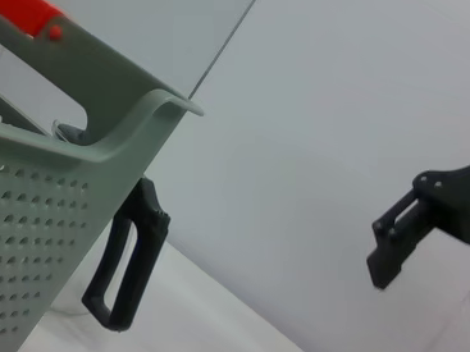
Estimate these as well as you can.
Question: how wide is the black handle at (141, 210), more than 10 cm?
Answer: no

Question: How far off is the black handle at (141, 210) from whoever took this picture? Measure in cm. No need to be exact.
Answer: I'd say 54 cm.

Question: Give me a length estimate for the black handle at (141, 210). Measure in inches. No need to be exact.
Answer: It's 4 in long.

